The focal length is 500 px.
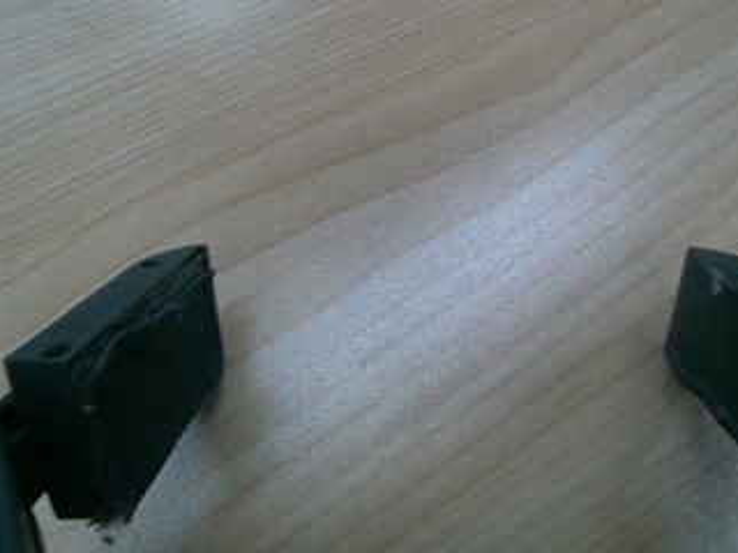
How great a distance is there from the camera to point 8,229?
5.62 inches

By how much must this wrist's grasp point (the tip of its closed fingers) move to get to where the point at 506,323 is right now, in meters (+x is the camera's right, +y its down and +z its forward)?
(0.015, 0.010, 0.013)

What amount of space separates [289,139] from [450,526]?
0.360ft

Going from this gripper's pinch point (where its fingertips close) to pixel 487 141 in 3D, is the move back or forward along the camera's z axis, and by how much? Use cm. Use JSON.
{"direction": "forward", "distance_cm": 3.1}

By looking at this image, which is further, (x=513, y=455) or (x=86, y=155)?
(x=86, y=155)

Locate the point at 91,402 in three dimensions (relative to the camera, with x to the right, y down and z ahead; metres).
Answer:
(-0.036, 0.016, 0.068)

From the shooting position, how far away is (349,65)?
0.154m

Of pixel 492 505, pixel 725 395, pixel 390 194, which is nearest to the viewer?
pixel 725 395

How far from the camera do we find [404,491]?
0.370 feet

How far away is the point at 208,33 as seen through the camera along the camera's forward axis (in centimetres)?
16.2

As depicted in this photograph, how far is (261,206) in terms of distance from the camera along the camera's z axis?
0.139 m

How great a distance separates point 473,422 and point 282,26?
5.25 inches

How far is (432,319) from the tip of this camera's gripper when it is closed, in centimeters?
1.8

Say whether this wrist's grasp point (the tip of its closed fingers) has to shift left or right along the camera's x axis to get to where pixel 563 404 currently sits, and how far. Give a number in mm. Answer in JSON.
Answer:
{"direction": "right", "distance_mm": 27}

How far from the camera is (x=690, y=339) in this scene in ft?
0.287

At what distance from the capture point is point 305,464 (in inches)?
4.59

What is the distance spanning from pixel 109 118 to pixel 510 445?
14.4 cm

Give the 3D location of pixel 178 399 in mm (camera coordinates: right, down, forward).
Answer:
(-32, 21, 87)

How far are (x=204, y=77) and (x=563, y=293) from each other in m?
0.123

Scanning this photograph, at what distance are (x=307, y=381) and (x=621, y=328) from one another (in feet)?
0.259

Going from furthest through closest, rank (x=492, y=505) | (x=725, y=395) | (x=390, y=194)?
(x=390, y=194) > (x=492, y=505) > (x=725, y=395)

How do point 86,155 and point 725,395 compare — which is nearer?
point 725,395

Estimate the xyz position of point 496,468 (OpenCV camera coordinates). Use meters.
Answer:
(0.030, 0.044, 0.113)

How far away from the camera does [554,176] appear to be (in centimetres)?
13.6

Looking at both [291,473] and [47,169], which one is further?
[47,169]

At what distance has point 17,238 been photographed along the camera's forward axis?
5.58 inches

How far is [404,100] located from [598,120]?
57mm
